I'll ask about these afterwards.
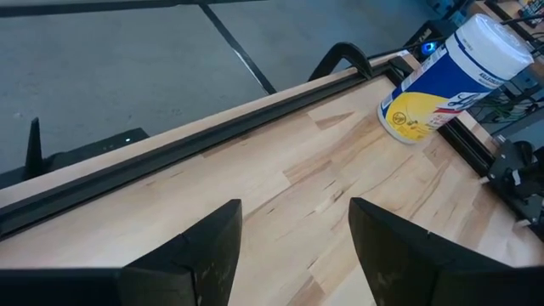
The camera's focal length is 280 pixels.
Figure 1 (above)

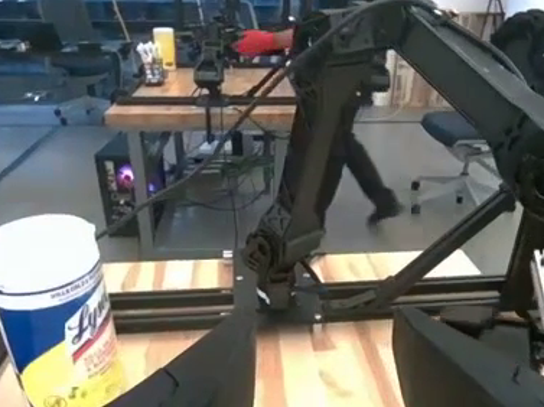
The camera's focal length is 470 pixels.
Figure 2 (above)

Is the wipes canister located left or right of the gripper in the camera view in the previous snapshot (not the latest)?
right
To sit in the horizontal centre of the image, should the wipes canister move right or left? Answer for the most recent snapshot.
right
